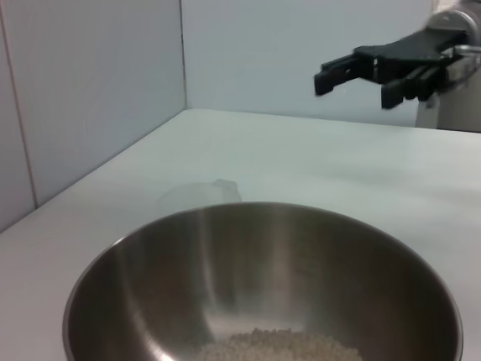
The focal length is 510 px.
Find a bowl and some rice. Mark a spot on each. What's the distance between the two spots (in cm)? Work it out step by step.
Bowl: at (201, 276), depth ≈ 38.9 cm
Rice: at (259, 344), depth ≈ 37.5 cm
Difference across the image ≈ 6.3 cm
Depth difference = 38.9 − 37.5 = 1.4 cm
Total distance = √(difference across the image² + depth difference²) = √(6.3² + 1.4²) = 6.5 cm
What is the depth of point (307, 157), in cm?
70.1
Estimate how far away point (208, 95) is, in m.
0.893
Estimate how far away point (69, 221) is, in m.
0.554
